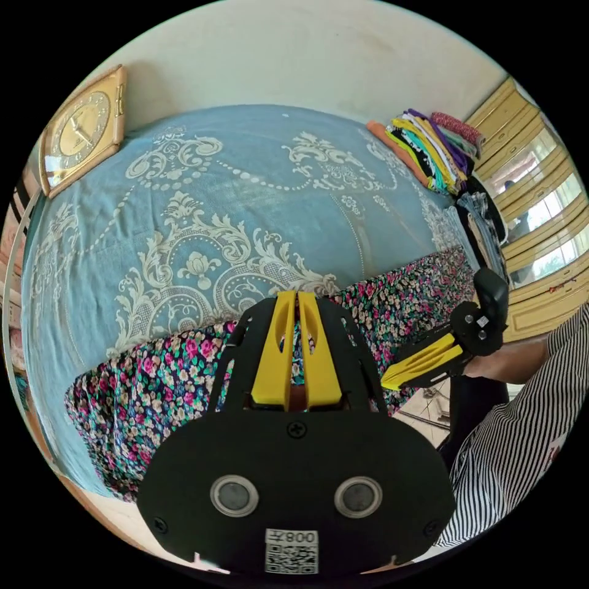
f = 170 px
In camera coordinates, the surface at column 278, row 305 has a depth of 10.7 cm.
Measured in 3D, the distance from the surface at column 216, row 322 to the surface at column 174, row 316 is 6.4 cm.
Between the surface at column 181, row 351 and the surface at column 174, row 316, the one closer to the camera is the surface at column 181, row 351.
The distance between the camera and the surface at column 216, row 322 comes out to 22.3 cm.
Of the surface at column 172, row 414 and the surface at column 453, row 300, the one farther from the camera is the surface at column 453, row 300.
